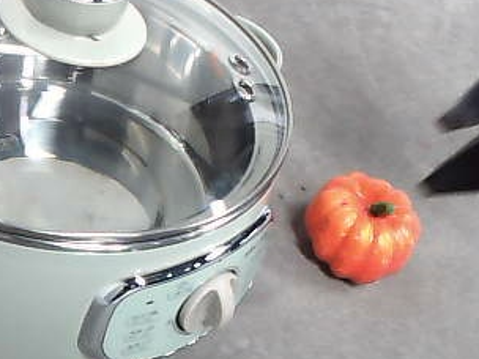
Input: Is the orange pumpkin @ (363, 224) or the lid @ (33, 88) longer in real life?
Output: lid
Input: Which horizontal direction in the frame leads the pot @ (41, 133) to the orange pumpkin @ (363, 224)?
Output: right
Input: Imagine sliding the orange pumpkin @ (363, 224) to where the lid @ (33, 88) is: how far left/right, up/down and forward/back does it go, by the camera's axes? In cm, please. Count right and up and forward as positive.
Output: -21.6, 8.3, -5.3
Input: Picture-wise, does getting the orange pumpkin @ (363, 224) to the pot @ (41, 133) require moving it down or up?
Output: up
